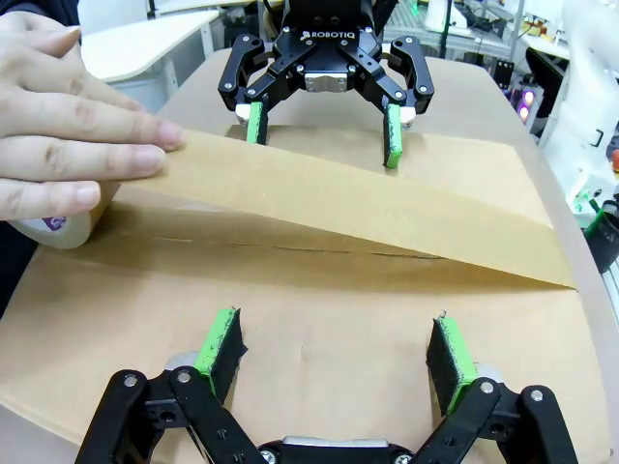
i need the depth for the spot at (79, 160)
Looks like 0.127 m.
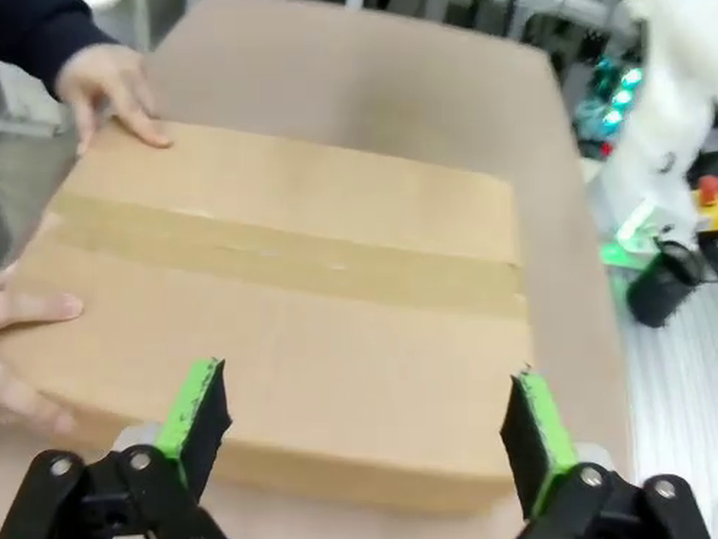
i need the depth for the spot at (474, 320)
Looks like 0.355 m.
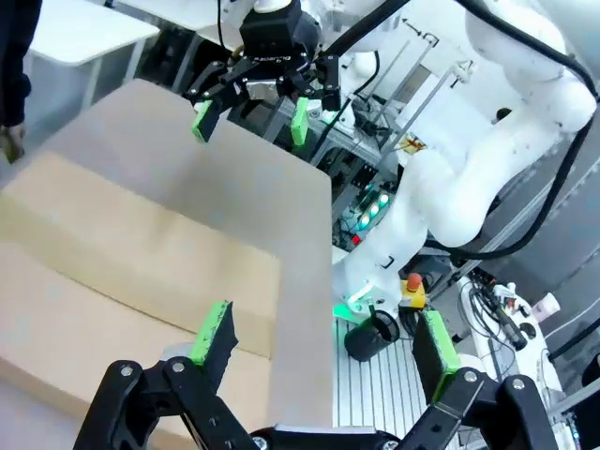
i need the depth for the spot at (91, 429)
Looks like 0.064 m.
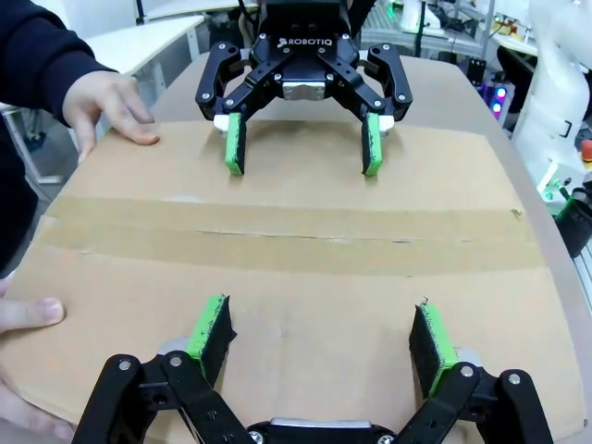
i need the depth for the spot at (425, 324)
Looks like 0.118 m.
